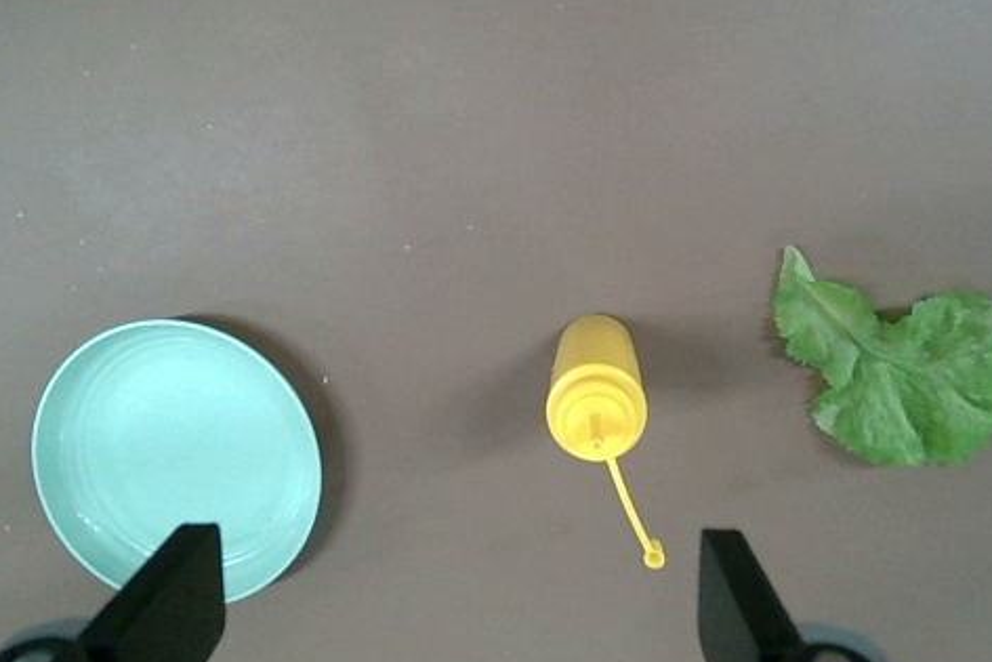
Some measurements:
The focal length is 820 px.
**Which side of the green lettuce leaf is its near side to the gripper, left or right, as the camera sees it?**
Left

**If the yellow squeeze bottle located at [597, 404] tows the green lettuce leaf behind it, which way is the pair heading in the image, right or left?**
Left

**Hand placement for shoving the yellow squeeze bottle located at [597, 404] toward the gripper: left or right side of it, from the camera's view?**
Right

